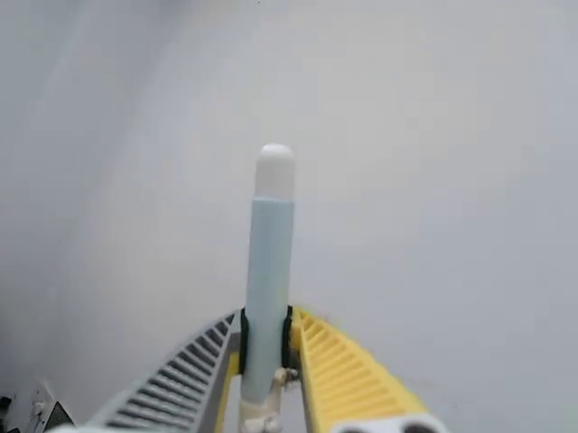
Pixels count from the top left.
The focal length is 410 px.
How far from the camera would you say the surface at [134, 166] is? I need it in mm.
1423 millimeters
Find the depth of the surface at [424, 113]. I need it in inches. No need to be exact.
30 inches
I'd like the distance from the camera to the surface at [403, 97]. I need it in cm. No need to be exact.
81 centimeters
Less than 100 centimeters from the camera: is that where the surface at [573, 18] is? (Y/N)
Y
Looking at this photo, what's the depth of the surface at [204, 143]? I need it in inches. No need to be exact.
47 inches
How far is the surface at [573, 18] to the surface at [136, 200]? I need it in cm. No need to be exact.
120 centimeters
